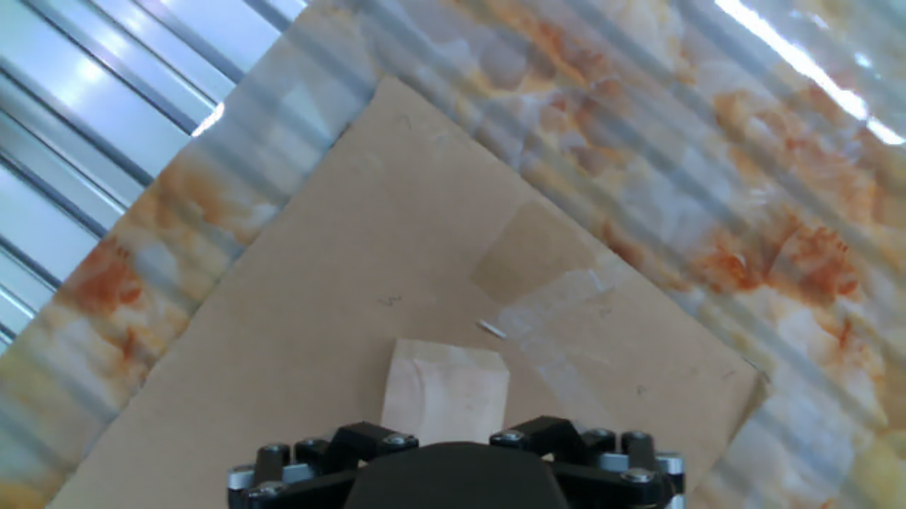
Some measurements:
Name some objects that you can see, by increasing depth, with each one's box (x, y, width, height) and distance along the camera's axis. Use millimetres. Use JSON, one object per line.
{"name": "wooden block", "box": [381, 339, 129, 105], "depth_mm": 312}
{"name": "corrugated metal panel", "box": [0, 0, 306, 352], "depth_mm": 369}
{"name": "brown cardboard sheet", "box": [52, 79, 710, 430], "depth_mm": 372}

